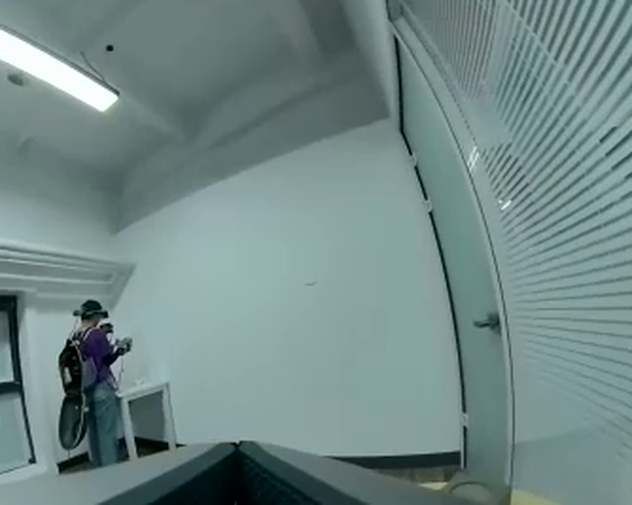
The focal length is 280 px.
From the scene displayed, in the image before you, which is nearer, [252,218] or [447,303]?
[447,303]

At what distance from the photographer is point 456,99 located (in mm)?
950

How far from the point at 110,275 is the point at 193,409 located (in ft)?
5.500

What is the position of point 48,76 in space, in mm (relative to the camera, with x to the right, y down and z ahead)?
(-1477, -1165, 1143)

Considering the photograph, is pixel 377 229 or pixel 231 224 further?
pixel 231 224

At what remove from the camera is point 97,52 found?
1.592m

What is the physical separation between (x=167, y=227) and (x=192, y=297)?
2.464 ft

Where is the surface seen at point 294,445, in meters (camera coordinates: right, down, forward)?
(-0.104, 1.505, 1.949)

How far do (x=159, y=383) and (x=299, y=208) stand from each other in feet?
6.581

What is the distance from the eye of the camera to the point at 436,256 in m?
1.908

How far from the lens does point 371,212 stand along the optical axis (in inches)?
80.83

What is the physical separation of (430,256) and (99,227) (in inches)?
122.79

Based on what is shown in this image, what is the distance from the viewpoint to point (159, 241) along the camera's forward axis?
8.244 feet

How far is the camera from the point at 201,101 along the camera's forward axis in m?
2.493

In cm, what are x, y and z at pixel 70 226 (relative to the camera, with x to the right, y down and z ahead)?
(-238.4, -36.9, 220.7)

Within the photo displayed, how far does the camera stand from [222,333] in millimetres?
2218

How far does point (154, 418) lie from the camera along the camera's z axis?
221.5cm

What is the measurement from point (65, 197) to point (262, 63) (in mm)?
2299

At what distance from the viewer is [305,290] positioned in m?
2.102

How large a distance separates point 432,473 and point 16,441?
337.4cm

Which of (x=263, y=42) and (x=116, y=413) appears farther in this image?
(x=263, y=42)
